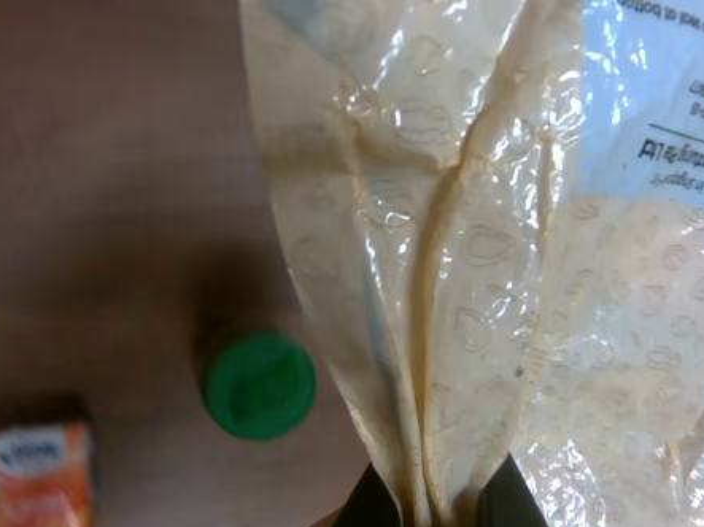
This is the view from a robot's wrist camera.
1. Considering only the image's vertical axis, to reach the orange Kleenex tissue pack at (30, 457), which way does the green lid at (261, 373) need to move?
down
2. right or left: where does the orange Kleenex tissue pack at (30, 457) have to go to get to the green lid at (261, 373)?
right
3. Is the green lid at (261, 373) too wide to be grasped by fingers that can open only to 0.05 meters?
Yes
